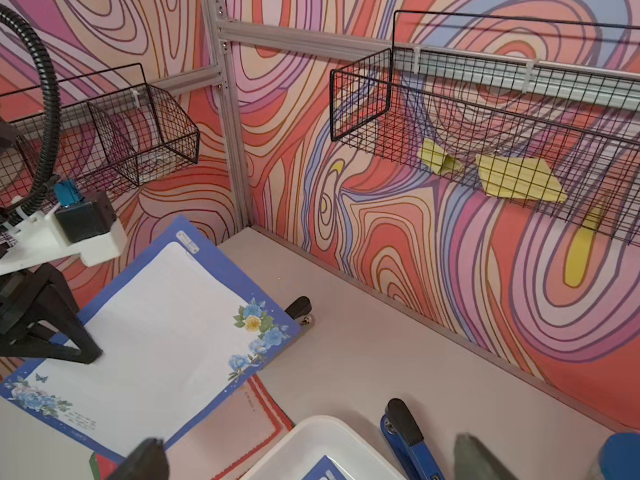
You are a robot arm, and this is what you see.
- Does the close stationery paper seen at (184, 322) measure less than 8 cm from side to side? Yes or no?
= No.
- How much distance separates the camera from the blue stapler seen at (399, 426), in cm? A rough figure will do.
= 54
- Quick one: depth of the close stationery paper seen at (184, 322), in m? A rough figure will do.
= 0.36
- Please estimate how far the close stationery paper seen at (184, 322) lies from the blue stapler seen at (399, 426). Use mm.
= 353
